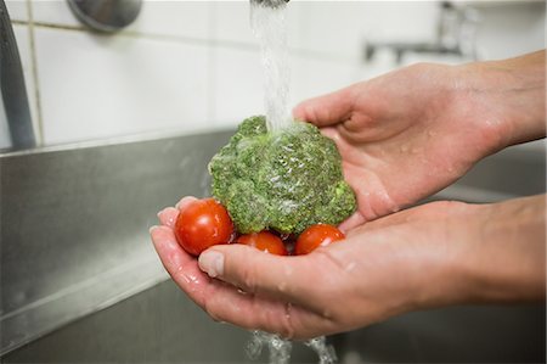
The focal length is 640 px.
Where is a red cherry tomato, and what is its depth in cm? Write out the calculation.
Position in the image: (203, 225)
Edge pixels: (176, 238), (227, 214)
Apparent span = √((227 − 176)² + (238 − 214)²) = 56 px
Physical span ≈ 3.2 cm
Distance = focal length × physical span / apparent span = 640 × 3.2 / 56 = 36.6 cm
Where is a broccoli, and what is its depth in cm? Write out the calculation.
Position in the image: (281, 178)
Edge pixels: (209, 163), (354, 194)
Apparent span = √((354 − 209)² + (194 − 163)²) = 148 px
Physical span ≈ 9.1 cm
Distance = focal length × physical span / apparent span = 640 × 9.1 / 148 = 39.4 cm
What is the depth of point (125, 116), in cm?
47.9
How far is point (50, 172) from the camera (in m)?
0.402
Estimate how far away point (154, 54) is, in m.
0.489
